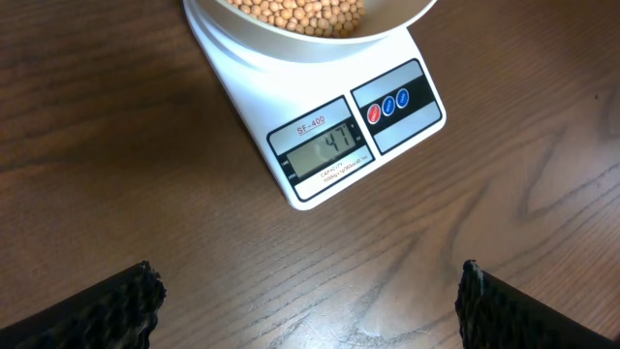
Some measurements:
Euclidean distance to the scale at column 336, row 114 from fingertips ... 6.2 inches
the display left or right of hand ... Right
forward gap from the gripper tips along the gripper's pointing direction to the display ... 5.8 inches
